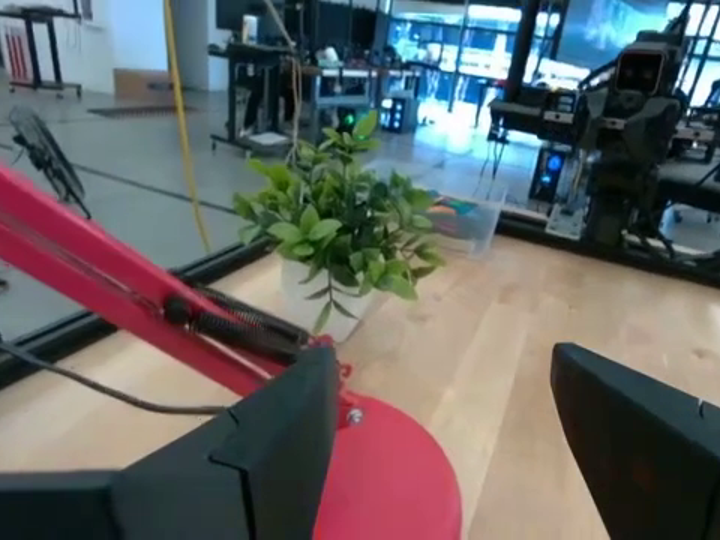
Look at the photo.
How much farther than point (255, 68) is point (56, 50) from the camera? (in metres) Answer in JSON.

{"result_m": 1.01}

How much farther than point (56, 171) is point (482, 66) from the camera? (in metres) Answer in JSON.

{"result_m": 2.17}

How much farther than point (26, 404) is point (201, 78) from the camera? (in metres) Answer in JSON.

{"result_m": 5.11}

